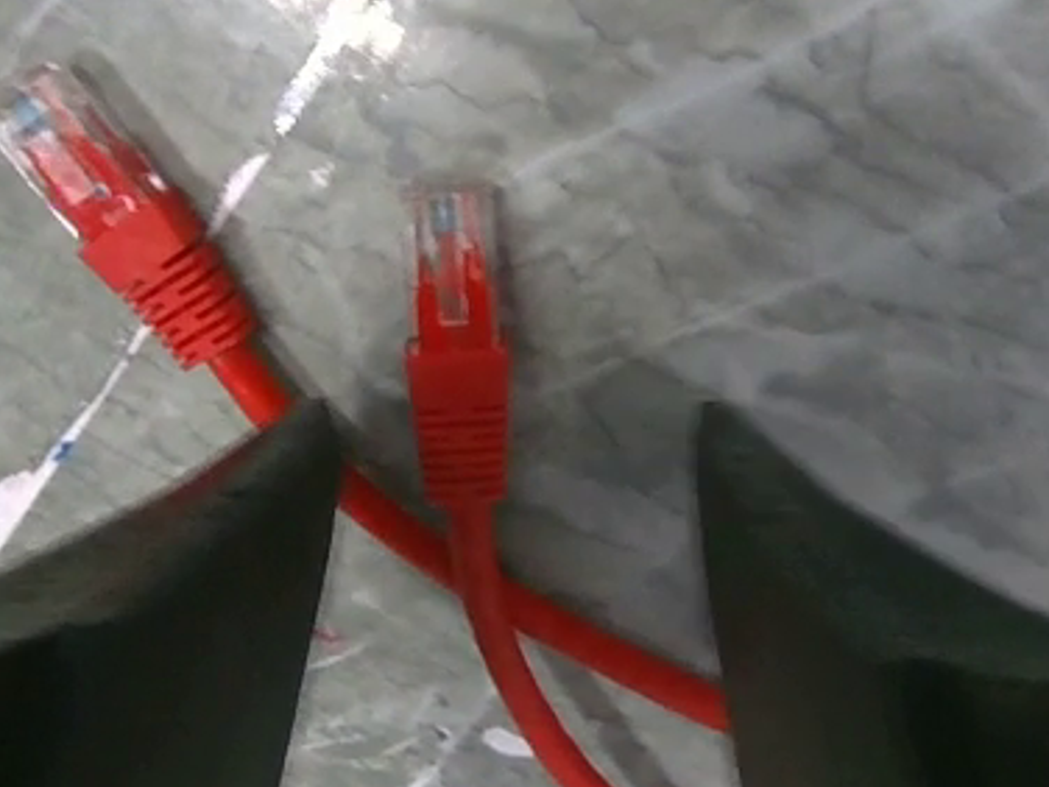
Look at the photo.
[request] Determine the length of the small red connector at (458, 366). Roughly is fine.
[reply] Approximately 4 cm
